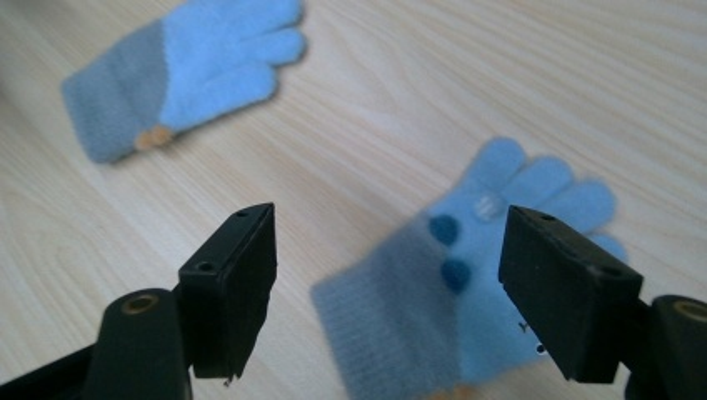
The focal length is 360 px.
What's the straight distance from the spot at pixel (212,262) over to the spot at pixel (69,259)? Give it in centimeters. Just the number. 17.2
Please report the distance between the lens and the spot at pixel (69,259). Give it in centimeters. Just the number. 18.9
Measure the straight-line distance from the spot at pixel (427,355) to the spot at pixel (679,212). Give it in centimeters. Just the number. 12.3
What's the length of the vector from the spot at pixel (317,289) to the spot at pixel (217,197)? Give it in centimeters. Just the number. 7.3
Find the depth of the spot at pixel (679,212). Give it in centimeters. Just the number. 15.2
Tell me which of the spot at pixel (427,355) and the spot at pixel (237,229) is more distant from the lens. spot at pixel (427,355)
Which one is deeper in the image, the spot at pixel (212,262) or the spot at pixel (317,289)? spot at pixel (317,289)
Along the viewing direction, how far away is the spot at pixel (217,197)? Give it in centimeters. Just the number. 18.5
